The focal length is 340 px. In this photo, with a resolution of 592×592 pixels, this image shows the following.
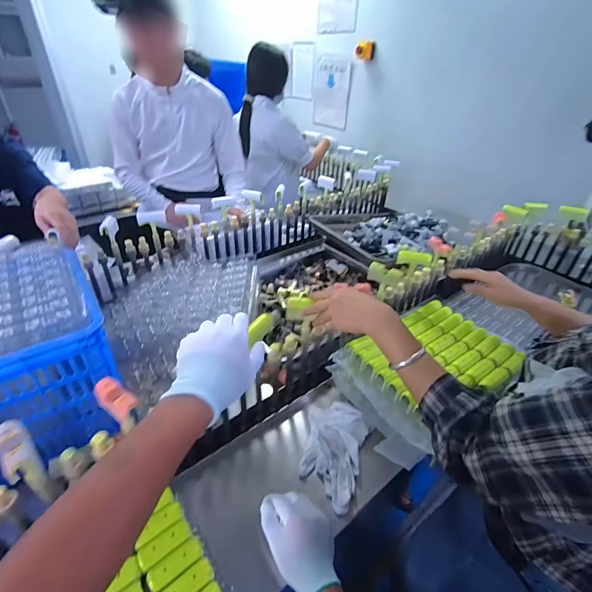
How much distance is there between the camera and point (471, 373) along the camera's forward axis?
71.3cm

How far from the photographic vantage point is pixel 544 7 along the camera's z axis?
1.368m

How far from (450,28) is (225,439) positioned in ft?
6.946

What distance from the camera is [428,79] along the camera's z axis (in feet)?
5.985

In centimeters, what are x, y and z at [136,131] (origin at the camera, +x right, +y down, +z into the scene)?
(-62.7, -64.7, 133.3)

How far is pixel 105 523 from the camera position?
0.291 meters

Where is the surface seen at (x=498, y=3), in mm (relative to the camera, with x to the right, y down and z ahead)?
(902, -1307, 1511)

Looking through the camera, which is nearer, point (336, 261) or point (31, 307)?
point (31, 307)

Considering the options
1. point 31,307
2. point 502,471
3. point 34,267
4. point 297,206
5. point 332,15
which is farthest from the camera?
point 332,15

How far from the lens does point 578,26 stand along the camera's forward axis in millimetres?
1274

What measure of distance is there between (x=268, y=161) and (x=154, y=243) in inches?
36.32

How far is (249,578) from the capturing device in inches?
21.24

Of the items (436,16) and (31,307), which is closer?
(31,307)

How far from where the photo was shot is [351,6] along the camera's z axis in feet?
6.252

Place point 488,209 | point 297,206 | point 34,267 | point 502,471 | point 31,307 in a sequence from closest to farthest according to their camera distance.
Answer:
1. point 502,471
2. point 31,307
3. point 34,267
4. point 297,206
5. point 488,209

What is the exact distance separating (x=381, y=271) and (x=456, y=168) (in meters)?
1.413

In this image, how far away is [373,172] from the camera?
1575 millimetres

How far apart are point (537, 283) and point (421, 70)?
51.57 inches

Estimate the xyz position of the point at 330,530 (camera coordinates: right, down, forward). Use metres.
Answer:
(0.054, 0.369, 0.534)

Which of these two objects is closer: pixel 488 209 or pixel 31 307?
pixel 31 307

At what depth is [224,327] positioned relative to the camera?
18.27 inches

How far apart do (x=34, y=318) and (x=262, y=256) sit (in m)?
0.876

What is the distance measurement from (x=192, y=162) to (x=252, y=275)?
29.34 inches
